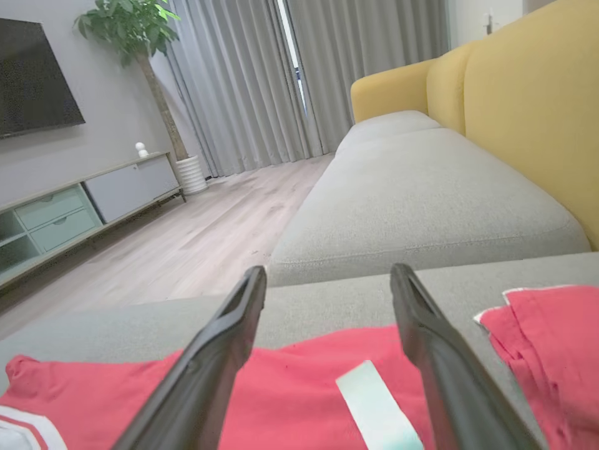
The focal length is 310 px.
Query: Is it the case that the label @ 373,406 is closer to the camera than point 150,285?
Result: Yes.
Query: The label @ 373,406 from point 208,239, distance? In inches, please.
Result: Roughly 72.2 inches.
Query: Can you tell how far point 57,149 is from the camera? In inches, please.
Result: Roughly 94.6 inches.
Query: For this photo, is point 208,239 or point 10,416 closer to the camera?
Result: Point 10,416.
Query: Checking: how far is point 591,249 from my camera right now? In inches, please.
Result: Roughly 17.0 inches.
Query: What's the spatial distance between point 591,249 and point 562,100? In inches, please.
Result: Roughly 10.9 inches.
